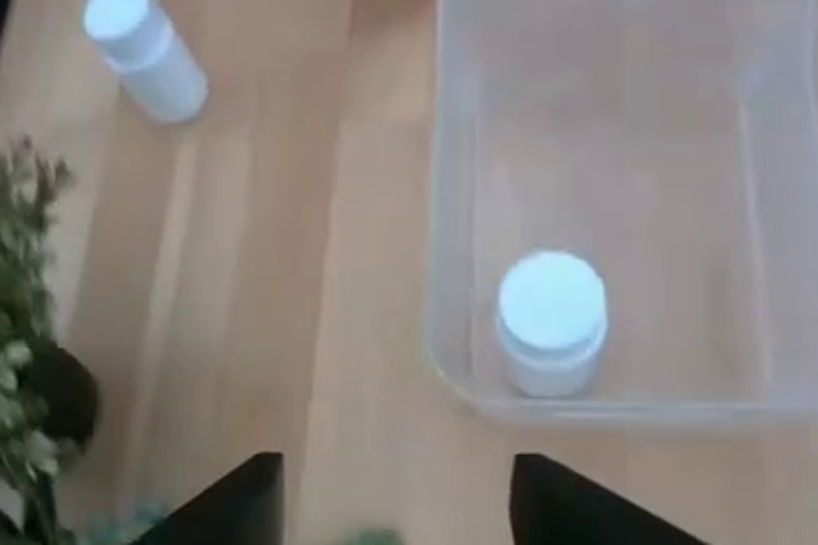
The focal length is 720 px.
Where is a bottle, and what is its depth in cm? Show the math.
Position in the image: (131, 32)
Endpoints: (116, 72), (175, 33)
Apparent span = √((175 − 116)² + (72 − 33)²) = 71 px
Real span ≈ 3.7 cm
Distance from the camera = focal length × real span ÷ apparent span = 720 × 3.7 ÷ 71 = 37.5 cm
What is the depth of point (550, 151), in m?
0.351
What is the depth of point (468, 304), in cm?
34.0
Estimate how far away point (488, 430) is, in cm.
32.0
